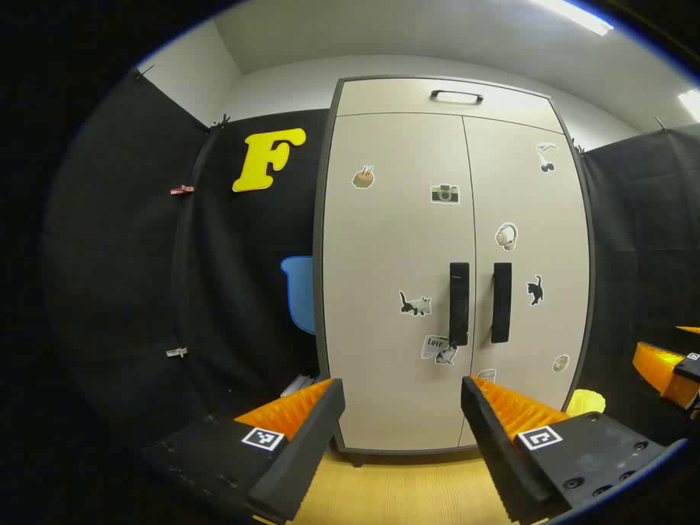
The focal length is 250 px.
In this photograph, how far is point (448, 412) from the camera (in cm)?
34.4

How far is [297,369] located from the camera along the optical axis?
2.652 feet

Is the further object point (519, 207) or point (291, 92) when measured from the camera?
point (291, 92)

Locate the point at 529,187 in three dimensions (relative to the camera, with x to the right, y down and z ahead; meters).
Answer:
(0.304, -0.154, 0.323)

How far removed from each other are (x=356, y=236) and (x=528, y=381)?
426mm

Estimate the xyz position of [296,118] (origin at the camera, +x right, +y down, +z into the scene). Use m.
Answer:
(-0.258, -0.669, 0.840)

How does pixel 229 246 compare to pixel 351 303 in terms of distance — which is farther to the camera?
pixel 229 246

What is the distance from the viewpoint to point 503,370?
318 mm

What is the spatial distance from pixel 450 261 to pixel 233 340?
831 mm

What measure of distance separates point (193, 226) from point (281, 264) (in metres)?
0.39

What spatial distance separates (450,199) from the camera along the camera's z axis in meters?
0.35

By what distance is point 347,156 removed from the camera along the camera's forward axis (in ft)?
1.28

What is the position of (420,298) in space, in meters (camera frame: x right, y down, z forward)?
(0.106, 0.062, 0.356)

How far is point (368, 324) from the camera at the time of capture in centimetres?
37.3

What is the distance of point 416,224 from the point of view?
0.36 metres

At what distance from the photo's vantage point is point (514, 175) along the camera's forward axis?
33.0 centimetres

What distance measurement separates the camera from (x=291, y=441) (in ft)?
0.24

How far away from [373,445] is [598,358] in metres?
0.85

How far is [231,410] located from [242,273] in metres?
0.70

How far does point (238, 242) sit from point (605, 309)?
134.8 centimetres
